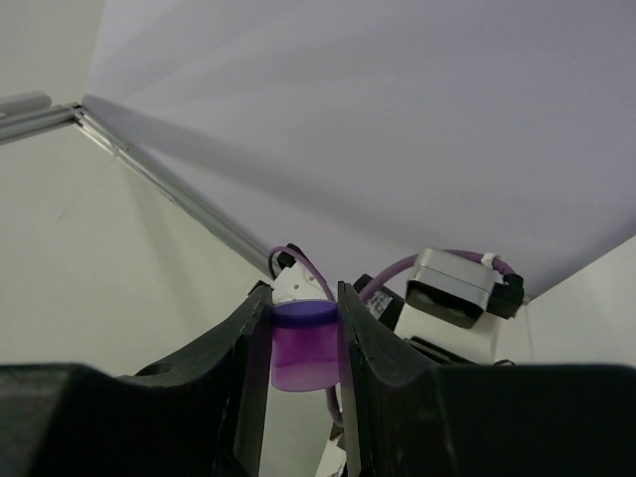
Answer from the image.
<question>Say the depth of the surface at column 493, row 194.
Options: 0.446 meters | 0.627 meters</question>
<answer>0.627 meters</answer>
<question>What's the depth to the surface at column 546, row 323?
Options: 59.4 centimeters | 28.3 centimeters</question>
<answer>59.4 centimeters</answer>
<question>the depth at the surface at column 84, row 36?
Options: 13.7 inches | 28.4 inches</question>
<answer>28.4 inches</answer>
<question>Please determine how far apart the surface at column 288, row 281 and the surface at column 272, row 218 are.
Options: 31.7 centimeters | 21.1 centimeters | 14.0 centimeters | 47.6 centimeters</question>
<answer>31.7 centimeters</answer>
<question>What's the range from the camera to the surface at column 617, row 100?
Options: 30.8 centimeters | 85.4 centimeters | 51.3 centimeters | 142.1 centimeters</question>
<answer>51.3 centimeters</answer>
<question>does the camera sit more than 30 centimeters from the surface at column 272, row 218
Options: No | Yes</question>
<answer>Yes</answer>
